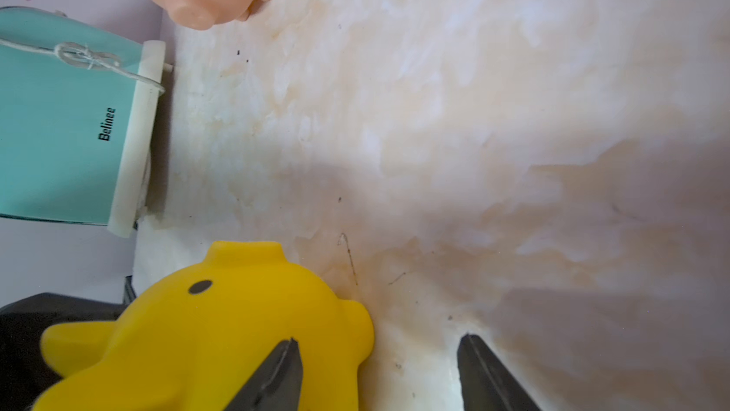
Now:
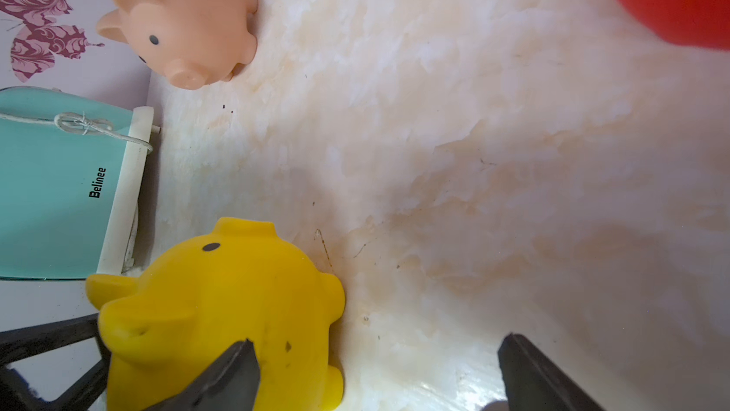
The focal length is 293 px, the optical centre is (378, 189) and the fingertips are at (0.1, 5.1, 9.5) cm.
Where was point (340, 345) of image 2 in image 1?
[368, 388]
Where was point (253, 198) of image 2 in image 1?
[268, 173]
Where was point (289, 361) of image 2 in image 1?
out of view
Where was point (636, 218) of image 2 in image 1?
out of view
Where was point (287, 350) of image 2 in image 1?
out of view
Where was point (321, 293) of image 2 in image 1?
[345, 331]
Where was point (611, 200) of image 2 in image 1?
out of view
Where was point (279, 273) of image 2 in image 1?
[290, 319]
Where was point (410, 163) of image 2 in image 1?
[485, 179]
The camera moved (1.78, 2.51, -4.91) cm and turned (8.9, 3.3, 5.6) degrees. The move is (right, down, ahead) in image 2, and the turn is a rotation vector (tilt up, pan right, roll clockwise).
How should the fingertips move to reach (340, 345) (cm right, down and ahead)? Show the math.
Match in image 1: (368, 388)
Lens distortion: small
Corrected for the turn = (368, 388) rotated by (-8.9, -3.3, -5.6) degrees = (373, 464)
Shift in y = 464 - 345 = 119 px
Pixels from centre = 464 - 189 = 275 px
Depth = (focal length × move down - pixels from centre × move ahead) / shift = (293 × 2.51 - 275 × (-4.91)) / 119 = (735.43 - (-1350.25)) / 119 = 2085.68 / 119 = 17.5 cm
Right of the camera ≈ -2.3 cm
Down from the camera ≈ 8.7 cm
Offset = (right, down, depth) - fingertips = (-2.3, 8.7, 17.5) - (0.1, 5.1, 9.5) = (-2.4, 3.6, 8.0) cm
Between the fingers? no
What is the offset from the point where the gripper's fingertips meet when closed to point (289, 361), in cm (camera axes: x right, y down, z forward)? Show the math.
Match in image 1: out of view, so can't triangulate
Depth ≈ 13.2 cm
Right of the camera ≈ -4.0 cm
Down from the camera ≈ 7.2 cm
Offset = (right, down, depth) - fingertips = (-4.0, 7.2, 13.2) - (0.1, 5.1, 9.5) = (-4.1, 2.1, 3.7) cm
Between the fingers? no
